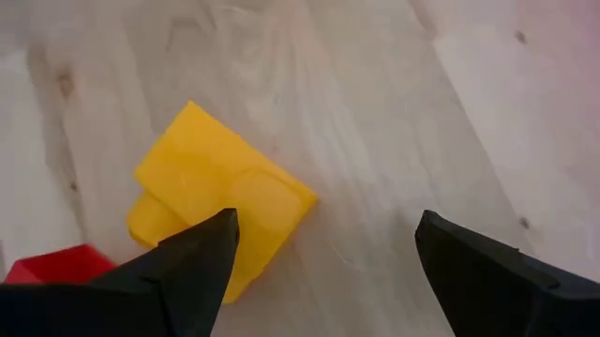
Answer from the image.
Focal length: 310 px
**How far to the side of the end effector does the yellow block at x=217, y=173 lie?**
Left 4.0 centimeters.

